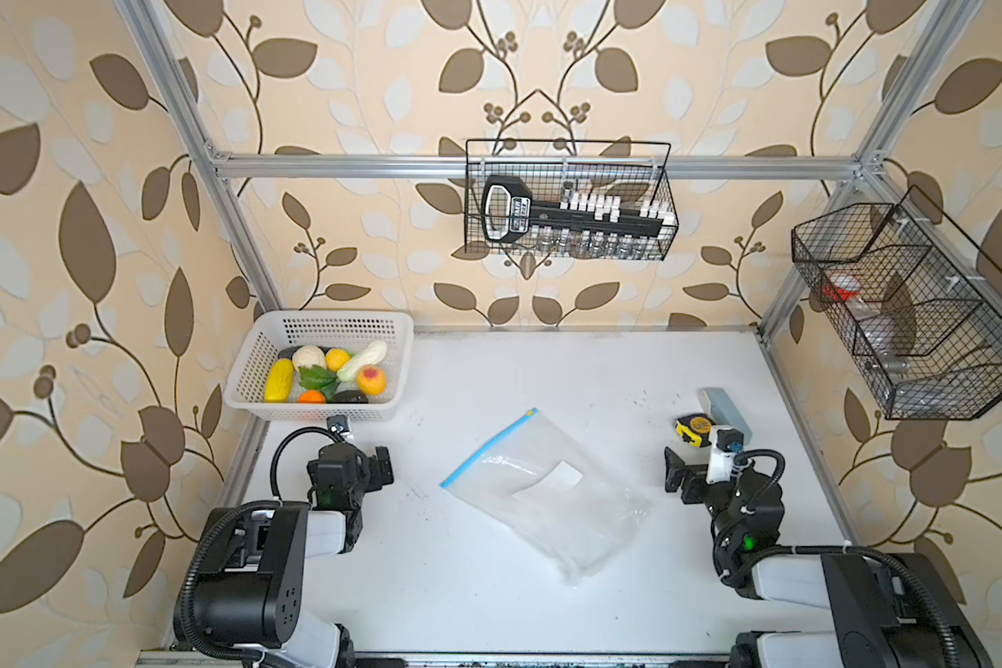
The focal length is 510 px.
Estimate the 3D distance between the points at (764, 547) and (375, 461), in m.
0.61
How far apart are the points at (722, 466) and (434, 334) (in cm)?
70.8
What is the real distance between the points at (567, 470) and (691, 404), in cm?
33.7
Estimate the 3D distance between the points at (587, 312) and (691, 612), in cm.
68.1
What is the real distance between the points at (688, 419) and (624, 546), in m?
0.30
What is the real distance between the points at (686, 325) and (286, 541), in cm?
106.4
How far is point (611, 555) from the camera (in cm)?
90.3
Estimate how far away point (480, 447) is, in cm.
102.6
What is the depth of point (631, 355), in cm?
120.4
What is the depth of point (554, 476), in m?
0.96
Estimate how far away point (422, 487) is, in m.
0.97
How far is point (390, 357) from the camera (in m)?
1.16
